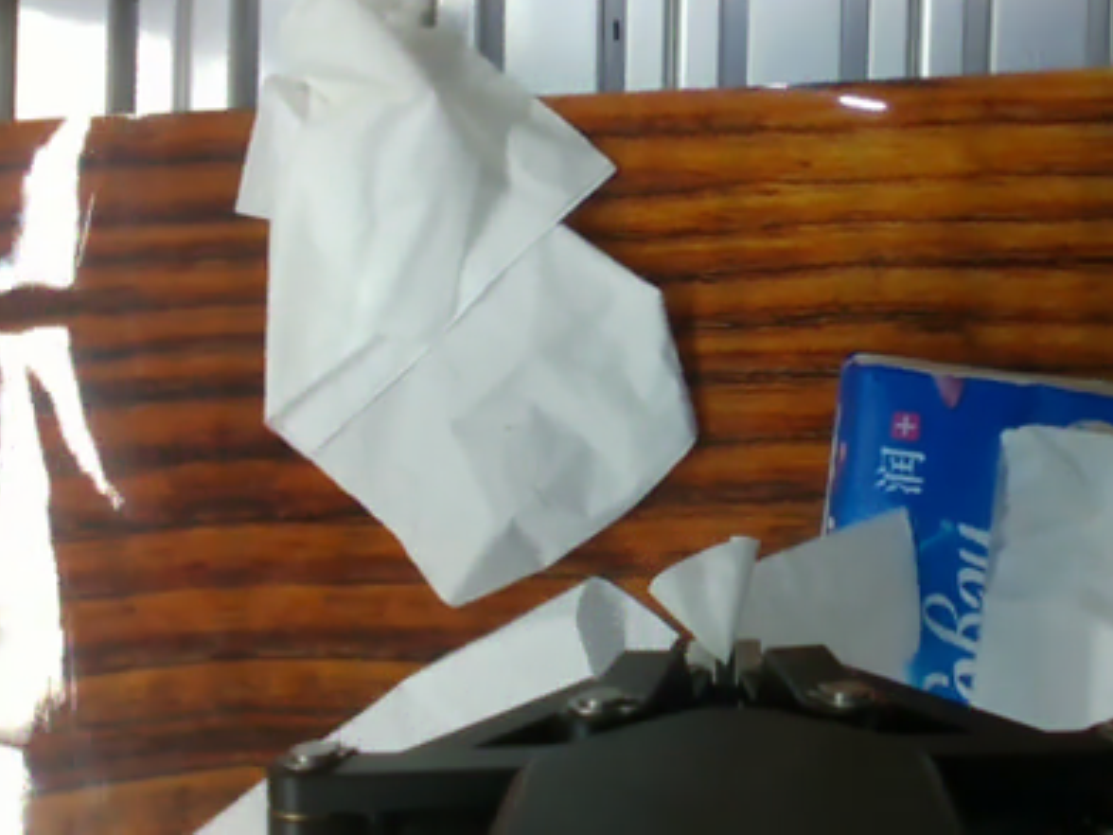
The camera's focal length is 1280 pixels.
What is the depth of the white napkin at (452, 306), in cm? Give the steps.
Real size ≈ 17.3 cm
Opposite edges: (258, 112), (642, 496)
Size in pixels = sqrt((642 - 258)^2 + (496 - 112)^2) = 543 px
Distance = focal length * real size / size in pixels = 1280 * 17.3 / 543 = 40.8 cm
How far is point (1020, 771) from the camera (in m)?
0.120
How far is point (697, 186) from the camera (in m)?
0.415
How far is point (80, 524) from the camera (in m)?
0.417
